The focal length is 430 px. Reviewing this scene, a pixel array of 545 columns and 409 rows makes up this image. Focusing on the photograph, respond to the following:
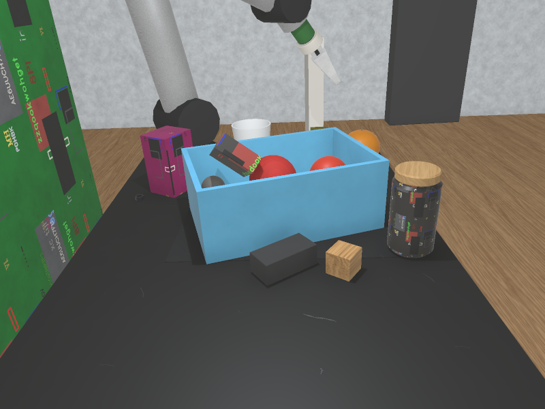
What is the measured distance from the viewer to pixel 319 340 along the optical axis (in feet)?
1.62

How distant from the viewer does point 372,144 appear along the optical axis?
928 millimetres

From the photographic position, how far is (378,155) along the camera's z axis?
2.240 feet

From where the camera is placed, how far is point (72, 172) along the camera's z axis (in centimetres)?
103.7

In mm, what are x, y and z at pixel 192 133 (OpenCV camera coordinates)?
(-178, -157, 951)

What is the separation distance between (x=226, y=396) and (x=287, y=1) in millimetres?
924

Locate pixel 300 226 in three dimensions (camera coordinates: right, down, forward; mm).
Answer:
(44, 35, 665)

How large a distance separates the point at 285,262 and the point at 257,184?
118 millimetres

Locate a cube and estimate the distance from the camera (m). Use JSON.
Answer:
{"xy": [343, 260], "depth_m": 0.580}

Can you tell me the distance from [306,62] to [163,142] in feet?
4.63

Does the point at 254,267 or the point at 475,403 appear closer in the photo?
the point at 475,403

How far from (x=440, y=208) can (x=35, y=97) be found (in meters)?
1.98

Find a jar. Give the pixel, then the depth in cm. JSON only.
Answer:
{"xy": [414, 208], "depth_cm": 59.1}

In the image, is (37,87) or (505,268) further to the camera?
(505,268)

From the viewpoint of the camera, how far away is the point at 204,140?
0.98m

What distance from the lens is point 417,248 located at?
618 millimetres

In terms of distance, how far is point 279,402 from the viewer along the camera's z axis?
0.42 meters

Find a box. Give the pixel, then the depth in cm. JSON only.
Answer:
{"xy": [236, 155], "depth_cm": 66.8}

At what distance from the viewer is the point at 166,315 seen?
546 millimetres

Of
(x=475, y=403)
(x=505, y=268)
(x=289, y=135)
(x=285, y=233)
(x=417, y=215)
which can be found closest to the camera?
(x=475, y=403)
